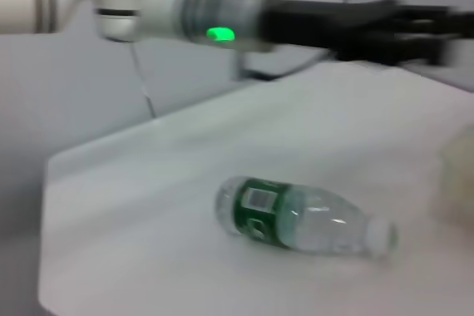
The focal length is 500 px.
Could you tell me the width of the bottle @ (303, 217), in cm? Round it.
Around 6 centimeters
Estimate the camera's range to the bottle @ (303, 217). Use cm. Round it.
Around 47 centimeters
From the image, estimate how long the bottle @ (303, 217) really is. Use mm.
Around 181 millimeters
